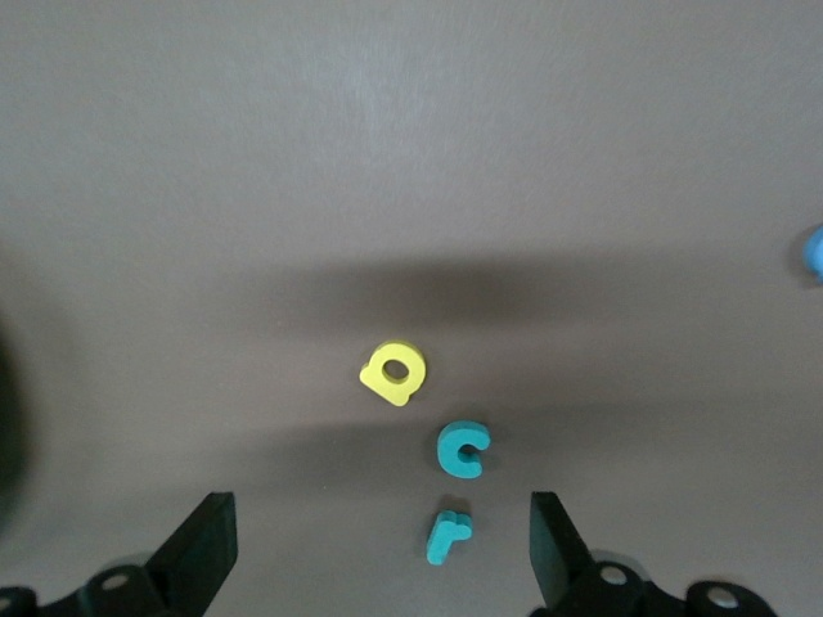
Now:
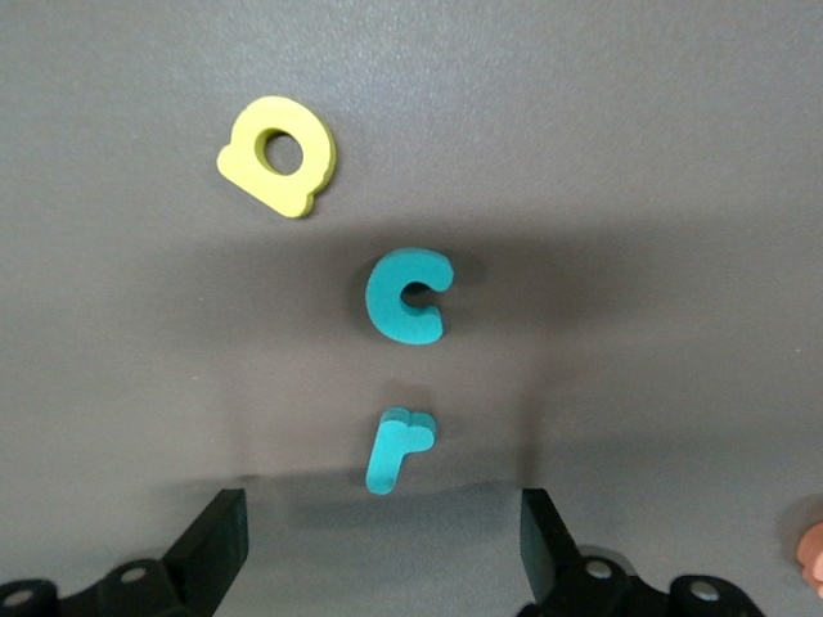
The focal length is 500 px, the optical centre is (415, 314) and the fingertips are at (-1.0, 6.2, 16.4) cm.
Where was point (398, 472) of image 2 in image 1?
[448, 551]
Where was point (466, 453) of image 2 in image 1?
[494, 540]
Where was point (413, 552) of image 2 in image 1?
[453, 601]
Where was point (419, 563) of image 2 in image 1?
[457, 608]
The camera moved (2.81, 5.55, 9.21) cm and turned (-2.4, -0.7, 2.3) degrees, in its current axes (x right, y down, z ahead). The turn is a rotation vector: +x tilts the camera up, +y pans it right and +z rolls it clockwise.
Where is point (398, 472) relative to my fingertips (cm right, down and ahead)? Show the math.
Same point in image 1: (448, 551)
Lens distortion: small
Corrected for the turn = (448, 551) rotated by (2.4, 0.7, -2.3) degrees = (462, 524)
Disparity in x = 462 - 398 = 64 px
Pixels from centre = 462 - 415 = 47 px
Depth = (focal length × move right - pixels from centre × move ahead) / disparity = (500 × 2.81 - 47 × 9.21) / 64 = (1405 - 432.87) / 64 = 972.13 / 64 = 15.2 cm
Right of the camera = (x - centre x) × depth / focal length = (398 - 415) × 15.2 / 500 = -0.5 cm
Down from the camera = (y - centre y) × depth / focal length = (472 - 314) × 15.2 / 500 = 4.8 cm
From the fingertips = (right, down, depth) - fingertips = (-0.5, 4.8, 15.2) - (-1.0, 6.2, 16.4) = (0.5, -1.4, -1.2) cm
Between the fingers? maybe
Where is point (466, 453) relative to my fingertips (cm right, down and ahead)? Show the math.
Same point in image 1: (494, 540)
Lens distortion: too large to triangulate
Estimated depth ≈ 15.0 cm
Right of the camera = (x - centre x) × depth / focal length = (466 - 415) × 15.0 / 500 = 1.5 cm
Down from the camera = (y - centre y) × depth / focal length = (453 - 314) × 15.0 / 500 = 4.2 cm
From the fingertips = (right, down, depth) - fingertips = (1.5, 4.2, 15.0) - (-1.0, 6.2, 16.4) = (2.5, -2.0, -1.4) cm
Between the fingers? no
